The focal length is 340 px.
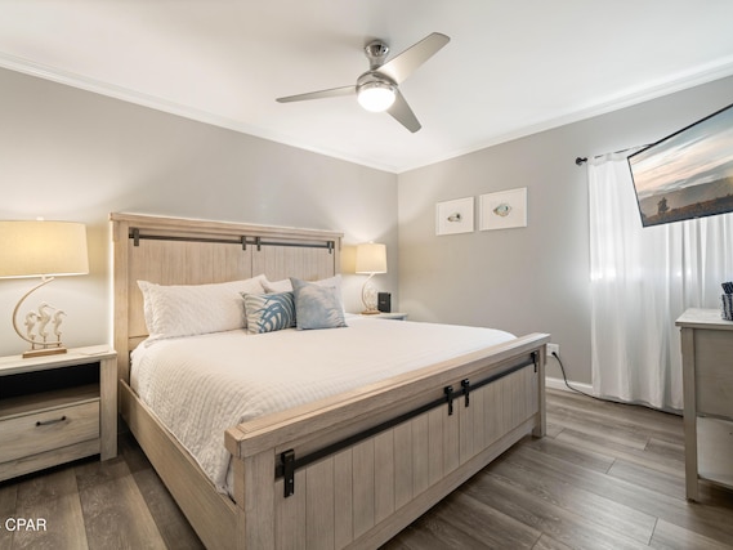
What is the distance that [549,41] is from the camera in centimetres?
218

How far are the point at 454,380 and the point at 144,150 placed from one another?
2841mm

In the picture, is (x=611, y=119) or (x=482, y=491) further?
(x=611, y=119)

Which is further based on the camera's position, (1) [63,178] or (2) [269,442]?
(1) [63,178]

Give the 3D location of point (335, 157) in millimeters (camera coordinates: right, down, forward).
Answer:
(-365, -1377, 4051)

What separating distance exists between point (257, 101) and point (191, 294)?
166cm

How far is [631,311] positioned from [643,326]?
0.14m

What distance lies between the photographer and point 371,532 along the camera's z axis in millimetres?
1329

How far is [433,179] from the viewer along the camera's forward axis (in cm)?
433

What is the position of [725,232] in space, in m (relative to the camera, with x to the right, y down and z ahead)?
(2.54, -0.30, 2.44)

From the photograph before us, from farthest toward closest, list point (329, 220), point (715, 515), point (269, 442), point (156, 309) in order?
point (329, 220) > point (156, 309) > point (715, 515) > point (269, 442)

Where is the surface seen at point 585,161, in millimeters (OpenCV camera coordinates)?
(1970, -1018, 3103)

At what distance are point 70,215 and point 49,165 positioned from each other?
0.35m

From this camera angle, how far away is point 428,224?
4377 millimetres

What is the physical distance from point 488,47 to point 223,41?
1.67 meters

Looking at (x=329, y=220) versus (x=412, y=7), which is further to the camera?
(x=329, y=220)

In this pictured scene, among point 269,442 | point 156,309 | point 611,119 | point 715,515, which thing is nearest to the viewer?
point 269,442

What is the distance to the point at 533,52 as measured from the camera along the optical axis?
227 cm

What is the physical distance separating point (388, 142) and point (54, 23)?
273 cm

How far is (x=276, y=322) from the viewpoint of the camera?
2522mm

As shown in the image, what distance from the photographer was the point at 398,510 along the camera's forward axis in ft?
4.70

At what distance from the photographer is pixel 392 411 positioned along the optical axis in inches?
56.6

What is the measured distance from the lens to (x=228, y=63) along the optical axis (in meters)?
2.34
